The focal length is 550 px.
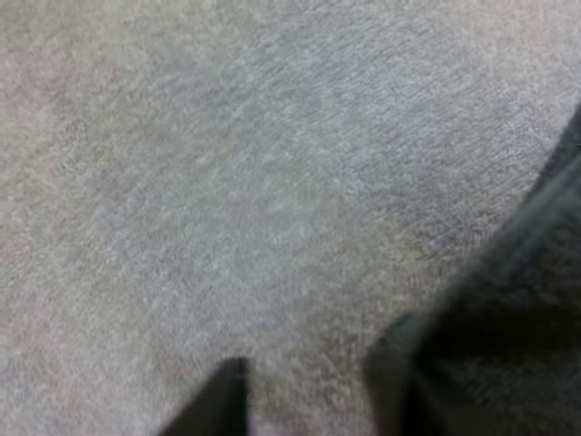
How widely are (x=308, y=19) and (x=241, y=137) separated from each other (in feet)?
0.226

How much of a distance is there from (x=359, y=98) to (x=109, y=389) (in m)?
0.176

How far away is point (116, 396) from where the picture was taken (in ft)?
0.806

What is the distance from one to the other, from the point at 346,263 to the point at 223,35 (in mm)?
129

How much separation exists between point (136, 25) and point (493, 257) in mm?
206

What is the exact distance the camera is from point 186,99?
0.271 metres

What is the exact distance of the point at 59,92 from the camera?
276 mm

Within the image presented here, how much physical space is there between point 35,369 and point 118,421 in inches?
1.78

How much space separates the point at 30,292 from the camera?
257mm

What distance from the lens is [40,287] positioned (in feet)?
0.844

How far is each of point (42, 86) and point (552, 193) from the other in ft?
0.814

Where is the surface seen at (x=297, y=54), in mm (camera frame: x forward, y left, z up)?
(273, 0, 84)

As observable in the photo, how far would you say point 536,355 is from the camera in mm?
166

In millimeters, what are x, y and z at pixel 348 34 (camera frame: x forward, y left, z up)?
(273, -25, 95)

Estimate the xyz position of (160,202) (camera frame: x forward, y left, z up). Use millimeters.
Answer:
(262, 65, 12)

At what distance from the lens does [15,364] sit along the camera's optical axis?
0.251 metres

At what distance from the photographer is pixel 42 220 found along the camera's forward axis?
0.263 meters

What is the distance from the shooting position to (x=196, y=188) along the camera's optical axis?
262 millimetres
